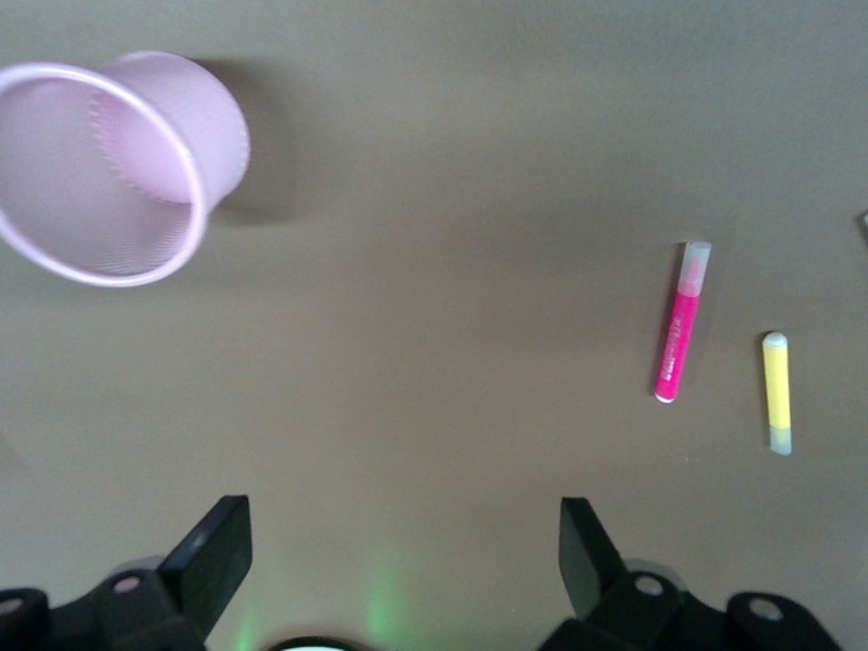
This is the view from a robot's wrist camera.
Which way should the camera turn, left or right, for the light pink cup to still be visible after whatever is at the centre of the current view has left the frame? Answer: left
If the photo were rotated a quarter turn clockwise, would the light pink cup end up nearer the bottom or top? Answer: top
